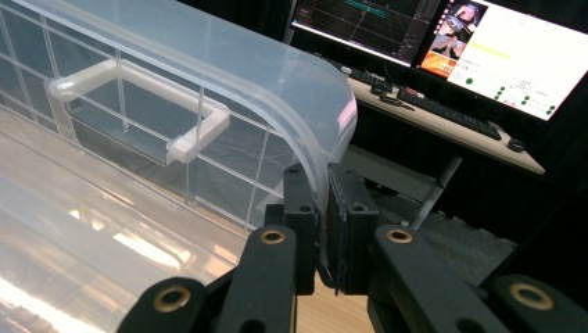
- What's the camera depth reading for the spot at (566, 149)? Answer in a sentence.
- The z-distance from the camera to the spot at (566, 149) is 1.68 meters.
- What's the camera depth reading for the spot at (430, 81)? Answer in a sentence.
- The z-distance from the camera to the spot at (430, 81) is 1.50 meters.
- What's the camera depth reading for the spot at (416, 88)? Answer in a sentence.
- The z-distance from the camera to the spot at (416, 88) is 1.52 meters.
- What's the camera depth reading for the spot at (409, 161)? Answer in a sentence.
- The z-distance from the camera to the spot at (409, 161) is 1.94 meters.
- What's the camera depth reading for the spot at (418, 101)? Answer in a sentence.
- The z-distance from the camera to the spot at (418, 101) is 1.28 meters.
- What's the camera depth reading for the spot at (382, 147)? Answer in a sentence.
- The z-distance from the camera to the spot at (382, 147) is 1.92 meters.
